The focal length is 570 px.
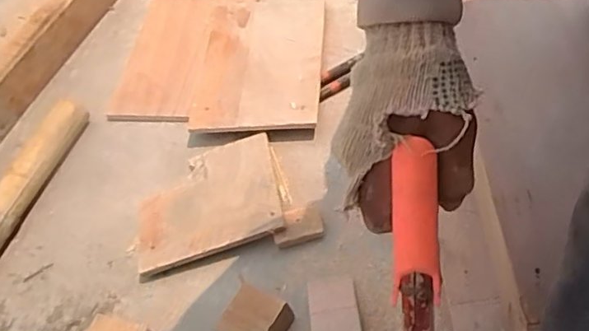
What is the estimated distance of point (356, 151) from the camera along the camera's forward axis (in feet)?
1.042

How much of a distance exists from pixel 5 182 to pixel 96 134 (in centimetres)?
15.3

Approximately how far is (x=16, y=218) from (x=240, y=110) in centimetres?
35.3

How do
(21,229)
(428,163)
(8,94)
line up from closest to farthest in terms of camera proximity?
(428,163) < (21,229) < (8,94)

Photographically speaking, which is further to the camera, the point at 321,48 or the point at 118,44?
the point at 118,44

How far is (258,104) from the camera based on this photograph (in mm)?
925

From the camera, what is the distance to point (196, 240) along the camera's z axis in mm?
817

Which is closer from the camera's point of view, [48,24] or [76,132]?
[76,132]

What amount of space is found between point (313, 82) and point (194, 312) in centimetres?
40.8

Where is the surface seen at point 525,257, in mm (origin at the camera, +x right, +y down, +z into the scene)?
(226, 90, 519)

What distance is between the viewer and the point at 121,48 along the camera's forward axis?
1109 millimetres

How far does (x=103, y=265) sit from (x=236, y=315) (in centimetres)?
25.1

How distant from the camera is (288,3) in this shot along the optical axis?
1.109 meters

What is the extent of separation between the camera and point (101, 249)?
0.874 metres

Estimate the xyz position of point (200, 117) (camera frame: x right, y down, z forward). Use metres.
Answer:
(-0.141, -0.075, 0.943)

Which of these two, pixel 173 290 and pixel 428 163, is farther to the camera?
pixel 173 290

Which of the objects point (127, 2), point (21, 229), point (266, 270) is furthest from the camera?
point (127, 2)

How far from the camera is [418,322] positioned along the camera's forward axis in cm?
33.3

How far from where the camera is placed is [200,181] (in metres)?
0.889

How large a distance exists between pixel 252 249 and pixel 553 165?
1.414 ft

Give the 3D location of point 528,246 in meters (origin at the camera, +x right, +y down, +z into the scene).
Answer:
(0.230, 0.080, 0.525)

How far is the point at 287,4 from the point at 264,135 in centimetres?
32.2

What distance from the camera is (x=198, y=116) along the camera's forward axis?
944 millimetres
